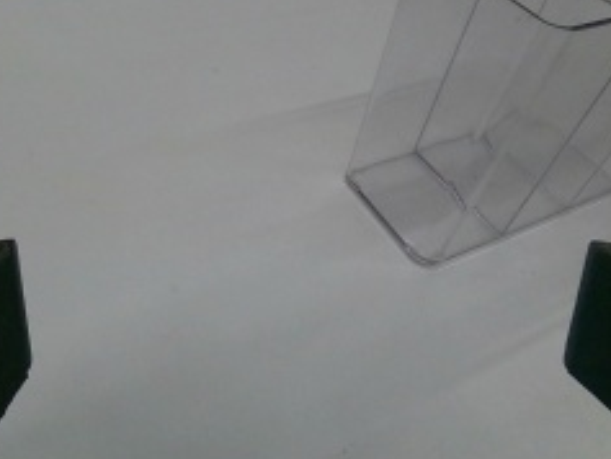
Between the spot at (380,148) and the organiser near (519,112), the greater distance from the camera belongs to the spot at (380,148).
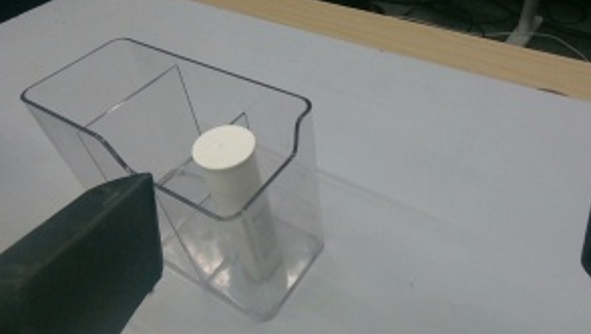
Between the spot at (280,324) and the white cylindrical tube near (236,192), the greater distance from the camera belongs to the spot at (280,324).
